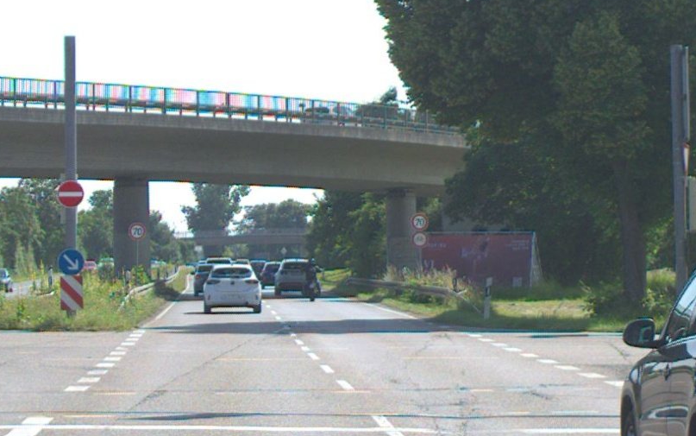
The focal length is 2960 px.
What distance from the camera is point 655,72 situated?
72.4 meters

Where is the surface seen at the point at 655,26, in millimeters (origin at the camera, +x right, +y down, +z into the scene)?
(7702, -4760, 74639)

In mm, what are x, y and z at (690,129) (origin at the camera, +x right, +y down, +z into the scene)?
(8725, -2238, 75658)

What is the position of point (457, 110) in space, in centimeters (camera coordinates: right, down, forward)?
(296, -290, 8010)

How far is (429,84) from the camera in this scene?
261 ft

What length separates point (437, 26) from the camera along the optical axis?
75.6 meters

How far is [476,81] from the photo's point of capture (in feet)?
246

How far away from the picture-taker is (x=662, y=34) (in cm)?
7665

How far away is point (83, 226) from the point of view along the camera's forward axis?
6510 cm

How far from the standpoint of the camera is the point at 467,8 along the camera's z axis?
7507 cm

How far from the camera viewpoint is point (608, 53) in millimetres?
72558

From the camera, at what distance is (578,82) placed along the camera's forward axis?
249ft
